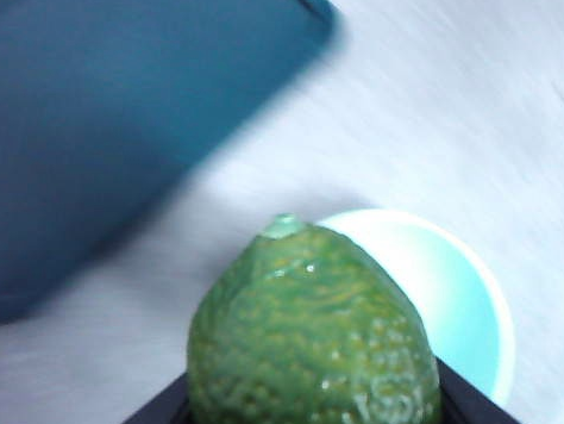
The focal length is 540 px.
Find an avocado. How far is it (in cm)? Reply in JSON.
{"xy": [313, 384], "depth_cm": 8.1}
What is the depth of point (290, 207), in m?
0.312
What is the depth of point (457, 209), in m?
0.335
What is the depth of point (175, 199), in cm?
29.9
